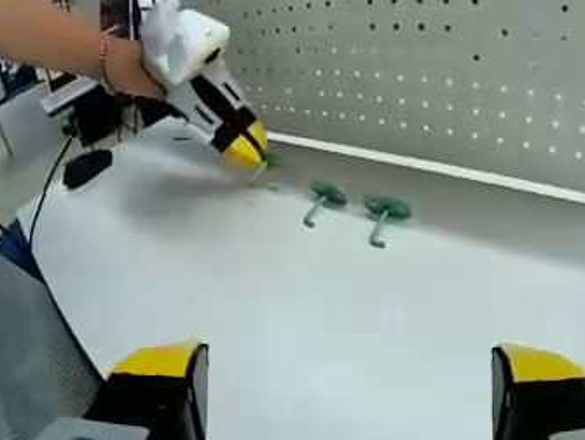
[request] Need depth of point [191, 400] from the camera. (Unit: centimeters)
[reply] 8.8 cm
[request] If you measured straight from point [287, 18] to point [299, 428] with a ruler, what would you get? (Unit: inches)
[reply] 15.5 in
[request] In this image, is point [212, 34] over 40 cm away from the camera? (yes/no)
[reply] no
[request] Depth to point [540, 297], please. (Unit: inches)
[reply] 8.5 in
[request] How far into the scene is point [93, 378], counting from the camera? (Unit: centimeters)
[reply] 26.1 cm
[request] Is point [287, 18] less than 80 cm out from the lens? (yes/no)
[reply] yes
